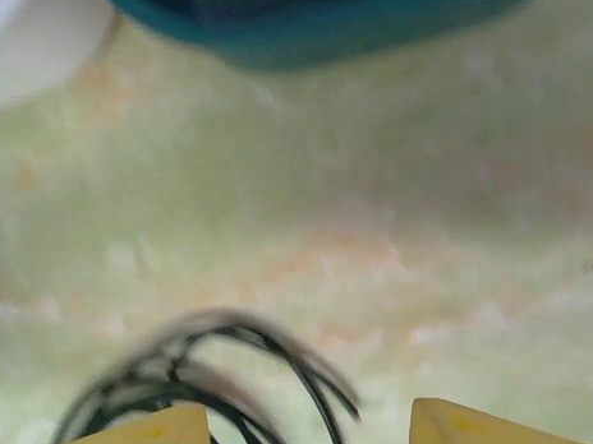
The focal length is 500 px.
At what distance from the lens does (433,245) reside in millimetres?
184

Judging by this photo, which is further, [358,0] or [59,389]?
[59,389]

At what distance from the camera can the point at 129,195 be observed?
0.666 feet

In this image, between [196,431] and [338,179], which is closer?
[196,431]

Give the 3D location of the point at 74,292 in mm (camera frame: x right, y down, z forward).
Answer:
(-92, 29, 206)

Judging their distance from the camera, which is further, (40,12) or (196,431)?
(40,12)

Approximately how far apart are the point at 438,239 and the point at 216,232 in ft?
0.280

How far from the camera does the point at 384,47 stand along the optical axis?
0.174m

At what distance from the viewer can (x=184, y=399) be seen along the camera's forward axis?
0.195 meters

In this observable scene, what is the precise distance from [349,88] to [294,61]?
0.030m

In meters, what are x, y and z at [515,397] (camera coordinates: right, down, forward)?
(0.080, 0.064, 0.179)

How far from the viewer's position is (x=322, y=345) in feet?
0.623

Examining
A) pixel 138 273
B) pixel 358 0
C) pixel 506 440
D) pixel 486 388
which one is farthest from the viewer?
pixel 138 273

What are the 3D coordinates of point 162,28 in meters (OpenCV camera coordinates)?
(-0.035, -0.051, 0.133)

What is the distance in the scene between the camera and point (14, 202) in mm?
211

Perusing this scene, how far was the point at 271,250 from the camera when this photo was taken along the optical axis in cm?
19.4

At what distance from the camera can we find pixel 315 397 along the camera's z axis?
0.619 ft

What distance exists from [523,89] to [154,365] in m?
0.177

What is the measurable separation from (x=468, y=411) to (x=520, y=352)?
0.363 ft

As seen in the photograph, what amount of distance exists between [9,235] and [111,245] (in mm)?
47

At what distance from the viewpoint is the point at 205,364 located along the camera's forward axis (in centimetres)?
19.7

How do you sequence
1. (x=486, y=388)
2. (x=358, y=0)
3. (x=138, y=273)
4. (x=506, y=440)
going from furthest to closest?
(x=138, y=273)
(x=486, y=388)
(x=358, y=0)
(x=506, y=440)
